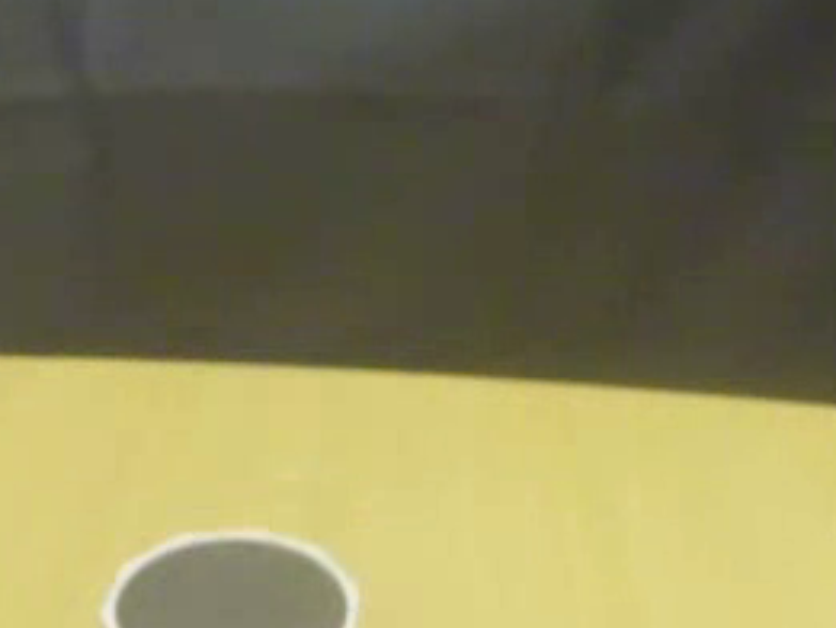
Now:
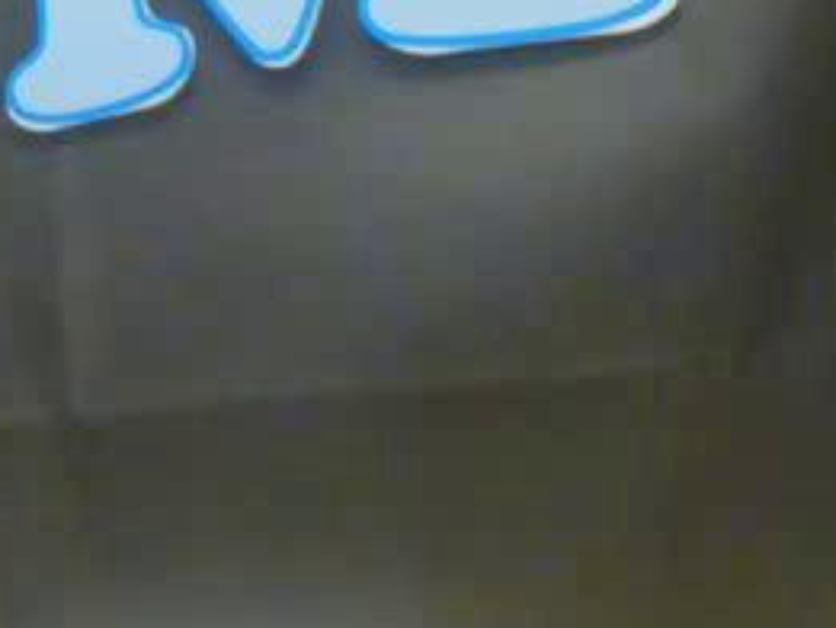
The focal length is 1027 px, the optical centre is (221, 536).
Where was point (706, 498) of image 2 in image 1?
[552, 197]
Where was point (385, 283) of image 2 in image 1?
[333, 23]
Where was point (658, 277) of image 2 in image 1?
[534, 39]
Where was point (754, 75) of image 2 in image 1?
out of view
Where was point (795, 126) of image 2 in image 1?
out of view
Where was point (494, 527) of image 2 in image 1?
[394, 201]
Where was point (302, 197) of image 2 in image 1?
out of view
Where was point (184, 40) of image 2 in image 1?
out of view
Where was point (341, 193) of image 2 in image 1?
out of view
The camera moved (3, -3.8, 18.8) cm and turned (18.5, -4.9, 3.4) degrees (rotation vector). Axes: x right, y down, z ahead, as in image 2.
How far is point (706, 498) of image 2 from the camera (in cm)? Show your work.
In image 1: (552, 197)
Lens distortion: too large to triangulate
Depth ≈ 43.5 cm
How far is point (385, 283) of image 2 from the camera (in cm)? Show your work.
In image 1: (333, 23)
Lens distortion: too large to triangulate
Depth ≈ 45.2 cm
